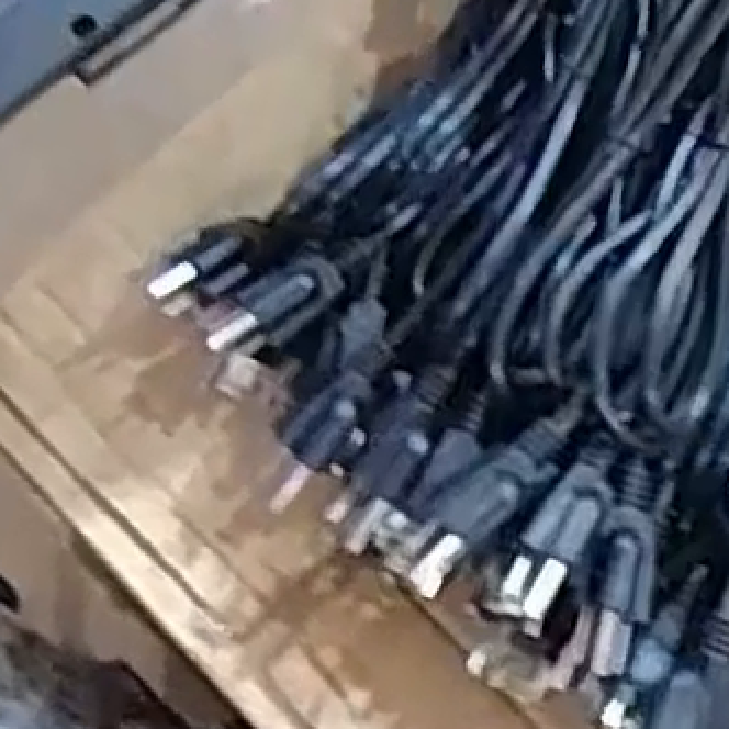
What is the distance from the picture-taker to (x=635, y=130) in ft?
1.738

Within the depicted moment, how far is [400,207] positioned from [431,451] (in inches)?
4.06

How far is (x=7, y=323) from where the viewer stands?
1.957ft

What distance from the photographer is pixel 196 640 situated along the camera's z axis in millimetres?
560

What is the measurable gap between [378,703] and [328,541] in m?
0.065

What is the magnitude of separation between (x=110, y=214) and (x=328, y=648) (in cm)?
19.8

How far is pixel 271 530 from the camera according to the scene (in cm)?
58.5

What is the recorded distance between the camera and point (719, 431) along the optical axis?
54.3 centimetres

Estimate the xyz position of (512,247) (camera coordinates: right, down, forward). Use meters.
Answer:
(0.055, -0.044, 0.536)

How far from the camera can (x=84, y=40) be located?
479 millimetres

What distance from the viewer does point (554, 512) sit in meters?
0.489

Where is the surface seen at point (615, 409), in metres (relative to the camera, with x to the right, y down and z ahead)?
(0.085, 0.015, 0.494)

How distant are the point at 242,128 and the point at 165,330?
0.097 metres

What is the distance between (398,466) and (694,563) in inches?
4.67

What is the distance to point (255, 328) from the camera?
0.552 m

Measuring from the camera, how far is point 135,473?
22.96 inches

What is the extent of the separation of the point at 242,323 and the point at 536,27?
168 mm

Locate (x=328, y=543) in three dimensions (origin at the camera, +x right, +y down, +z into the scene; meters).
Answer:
(-0.014, 0.070, 0.591)
